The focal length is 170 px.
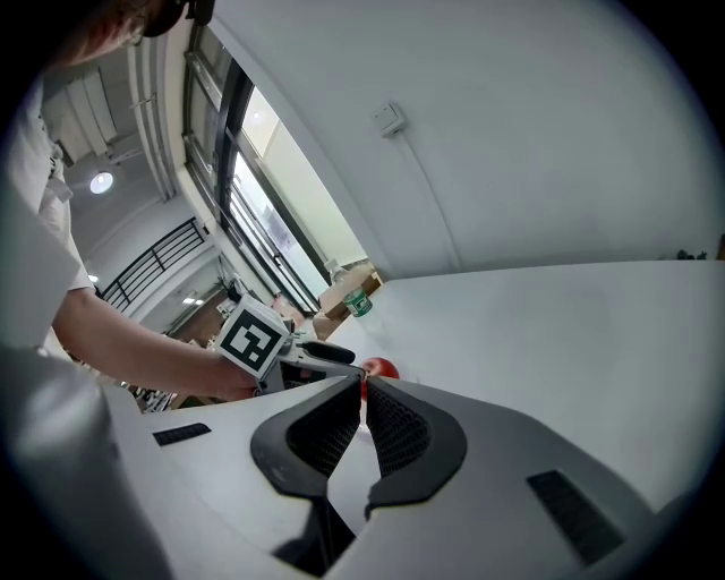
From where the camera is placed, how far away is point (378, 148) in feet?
1.446

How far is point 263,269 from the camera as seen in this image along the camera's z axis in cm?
268.3

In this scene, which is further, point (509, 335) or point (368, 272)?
point (368, 272)

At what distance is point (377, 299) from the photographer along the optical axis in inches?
24.88

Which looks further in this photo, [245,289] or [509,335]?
[245,289]

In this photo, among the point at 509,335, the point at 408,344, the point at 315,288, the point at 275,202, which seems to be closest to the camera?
the point at 509,335

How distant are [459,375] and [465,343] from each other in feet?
0.217

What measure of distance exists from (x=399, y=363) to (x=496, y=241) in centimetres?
43.7

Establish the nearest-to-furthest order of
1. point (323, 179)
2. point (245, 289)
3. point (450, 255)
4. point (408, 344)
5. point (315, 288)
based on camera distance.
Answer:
point (408, 344)
point (450, 255)
point (323, 179)
point (315, 288)
point (245, 289)

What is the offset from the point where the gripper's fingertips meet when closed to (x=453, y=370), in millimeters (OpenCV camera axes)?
(156, 79, 150)

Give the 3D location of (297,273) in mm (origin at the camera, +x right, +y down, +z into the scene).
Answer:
(-872, -246, 2126)

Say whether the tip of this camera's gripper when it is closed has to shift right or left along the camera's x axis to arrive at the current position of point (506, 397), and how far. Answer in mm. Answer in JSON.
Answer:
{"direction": "right", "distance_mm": 200}

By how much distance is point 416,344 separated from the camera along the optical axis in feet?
1.163

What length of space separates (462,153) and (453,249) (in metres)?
0.290

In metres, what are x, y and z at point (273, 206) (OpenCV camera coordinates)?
(-0.844, -0.795, 1.383)

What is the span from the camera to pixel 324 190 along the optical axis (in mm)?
1034

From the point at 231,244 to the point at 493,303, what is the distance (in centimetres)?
413.7

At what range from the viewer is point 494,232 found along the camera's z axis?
40.8 cm

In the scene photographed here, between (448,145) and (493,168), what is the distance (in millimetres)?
129

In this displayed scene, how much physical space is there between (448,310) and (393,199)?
40.0 centimetres

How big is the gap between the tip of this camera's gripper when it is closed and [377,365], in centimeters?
17.8

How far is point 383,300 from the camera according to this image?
59.9 centimetres

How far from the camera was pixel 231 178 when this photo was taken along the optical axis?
1.561 m

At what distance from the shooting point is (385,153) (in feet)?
1.450

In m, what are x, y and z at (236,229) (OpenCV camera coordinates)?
(-2.141, -1.054, 2.375)

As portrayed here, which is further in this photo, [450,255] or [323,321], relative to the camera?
[323,321]

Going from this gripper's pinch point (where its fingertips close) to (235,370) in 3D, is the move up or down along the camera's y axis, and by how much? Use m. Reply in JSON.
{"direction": "down", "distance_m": 0.047}
